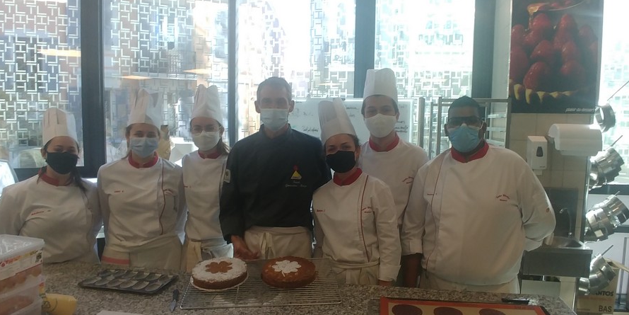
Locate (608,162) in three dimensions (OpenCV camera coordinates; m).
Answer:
(2.09, 0.04, 2.93)

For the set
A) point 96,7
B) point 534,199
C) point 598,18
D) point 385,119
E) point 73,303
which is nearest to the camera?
point 73,303

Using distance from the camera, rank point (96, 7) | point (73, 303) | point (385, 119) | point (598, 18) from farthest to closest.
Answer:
point (96, 7) > point (598, 18) > point (385, 119) > point (73, 303)

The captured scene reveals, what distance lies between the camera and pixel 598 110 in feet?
9.43

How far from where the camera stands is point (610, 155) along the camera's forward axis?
2.93m

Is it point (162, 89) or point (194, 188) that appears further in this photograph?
point (162, 89)

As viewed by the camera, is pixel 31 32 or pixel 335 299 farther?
pixel 31 32

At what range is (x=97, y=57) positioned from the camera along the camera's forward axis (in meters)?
3.25

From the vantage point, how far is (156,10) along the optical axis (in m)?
3.33

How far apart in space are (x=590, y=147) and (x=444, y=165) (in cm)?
135

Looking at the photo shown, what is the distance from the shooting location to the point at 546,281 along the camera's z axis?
2.71 m

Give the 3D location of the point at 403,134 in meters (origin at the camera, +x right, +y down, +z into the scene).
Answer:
(0.69, -0.18, 3.21)

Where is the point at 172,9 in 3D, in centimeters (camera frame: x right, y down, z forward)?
(-113, -117, 335)

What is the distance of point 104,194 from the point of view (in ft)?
6.73

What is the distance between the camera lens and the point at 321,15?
3.40 m

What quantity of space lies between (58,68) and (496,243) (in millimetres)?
3269

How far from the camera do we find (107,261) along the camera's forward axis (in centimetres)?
199

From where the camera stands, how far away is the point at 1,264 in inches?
43.8

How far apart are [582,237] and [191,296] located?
273 centimetres

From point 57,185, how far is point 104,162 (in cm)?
150

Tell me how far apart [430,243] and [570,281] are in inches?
65.8

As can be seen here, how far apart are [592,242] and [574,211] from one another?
0.52 metres

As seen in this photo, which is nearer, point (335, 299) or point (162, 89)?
point (335, 299)
